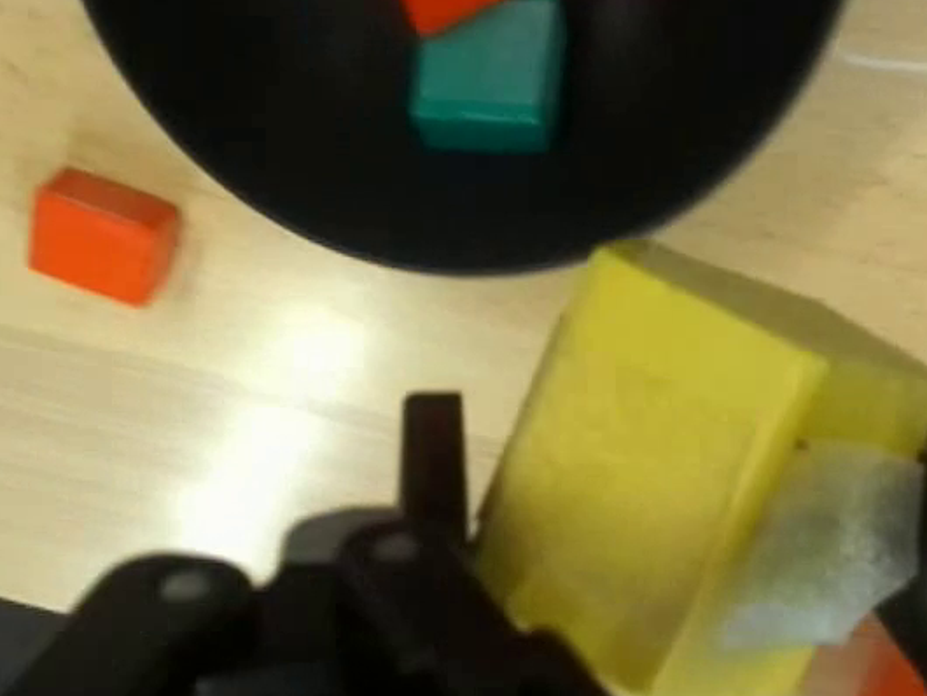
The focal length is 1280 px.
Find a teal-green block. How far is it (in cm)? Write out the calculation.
Position in the image: (490, 76)
Edge pixels: (415, 69), (562, 69)
Size in pixels = 562 − 415 = 147 px
Physical size ≈ 3.6 cm
Depth = focal length × physical size ÷ size in pixels = 1280 × 3.6 ÷ 147 = 31.3 cm
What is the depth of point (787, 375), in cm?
13.0
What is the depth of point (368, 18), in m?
0.33
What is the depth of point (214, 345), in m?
0.41
